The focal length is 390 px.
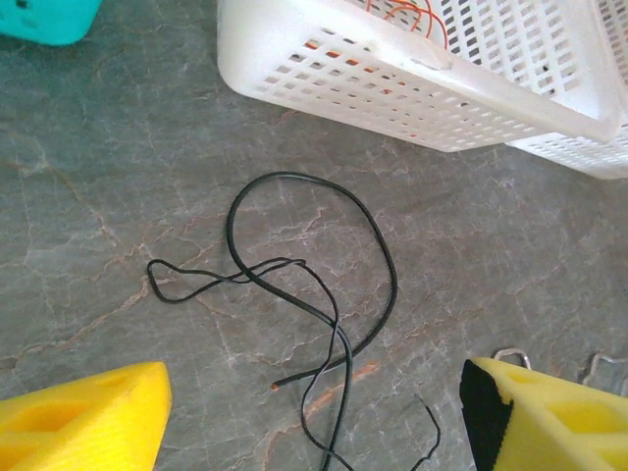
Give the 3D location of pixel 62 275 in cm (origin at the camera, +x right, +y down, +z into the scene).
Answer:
(-10.2, 1.6, 15.8)

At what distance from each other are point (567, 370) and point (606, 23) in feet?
1.415

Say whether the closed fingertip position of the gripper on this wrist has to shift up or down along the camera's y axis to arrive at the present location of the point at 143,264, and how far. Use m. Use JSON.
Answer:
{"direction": "up", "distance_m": 0.022}

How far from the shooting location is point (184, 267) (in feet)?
0.603

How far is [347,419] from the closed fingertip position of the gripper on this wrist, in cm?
13.1

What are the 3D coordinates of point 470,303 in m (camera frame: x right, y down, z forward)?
(0.118, 0.049, 0.281)

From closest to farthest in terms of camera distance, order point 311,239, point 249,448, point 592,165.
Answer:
1. point 249,448
2. point 311,239
3. point 592,165

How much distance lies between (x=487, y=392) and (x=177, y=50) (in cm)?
22.0

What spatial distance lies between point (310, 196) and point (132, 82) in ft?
0.368

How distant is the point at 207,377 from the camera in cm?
17.6

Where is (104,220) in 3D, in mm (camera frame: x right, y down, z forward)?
(-91, -7, 171)

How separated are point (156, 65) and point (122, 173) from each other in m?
0.066

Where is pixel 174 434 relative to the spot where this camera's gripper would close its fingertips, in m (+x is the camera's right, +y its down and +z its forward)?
(-0.059, 0.050, 0.070)

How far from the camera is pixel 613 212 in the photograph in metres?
0.452

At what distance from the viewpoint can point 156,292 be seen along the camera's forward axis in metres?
0.173

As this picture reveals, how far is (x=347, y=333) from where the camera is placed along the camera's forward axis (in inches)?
8.69

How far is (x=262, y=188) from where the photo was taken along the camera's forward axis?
0.713 ft

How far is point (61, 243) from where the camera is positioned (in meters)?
0.161

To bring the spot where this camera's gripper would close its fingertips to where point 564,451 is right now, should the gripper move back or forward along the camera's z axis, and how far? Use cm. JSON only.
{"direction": "back", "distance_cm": 3.7}

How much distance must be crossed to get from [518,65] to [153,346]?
30.5 centimetres

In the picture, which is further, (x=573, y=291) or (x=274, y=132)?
(x=573, y=291)

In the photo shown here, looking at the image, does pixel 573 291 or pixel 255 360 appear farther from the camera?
pixel 573 291

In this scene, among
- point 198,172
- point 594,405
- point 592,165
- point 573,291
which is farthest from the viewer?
point 592,165

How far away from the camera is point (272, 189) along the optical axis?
8.66 inches

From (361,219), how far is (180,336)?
0.429 ft

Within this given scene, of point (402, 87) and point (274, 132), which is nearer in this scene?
point (402, 87)

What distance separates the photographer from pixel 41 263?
6.11 inches
